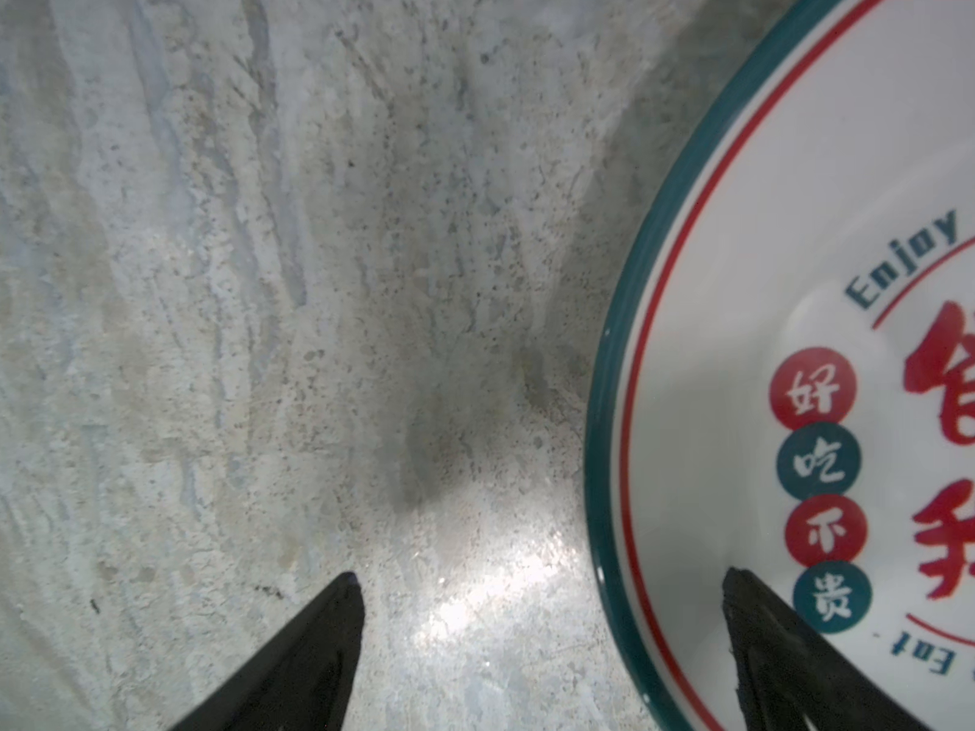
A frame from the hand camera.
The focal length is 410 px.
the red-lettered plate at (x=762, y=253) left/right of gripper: right
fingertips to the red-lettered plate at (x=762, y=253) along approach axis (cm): 2.0
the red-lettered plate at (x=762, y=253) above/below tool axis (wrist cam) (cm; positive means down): -6.8
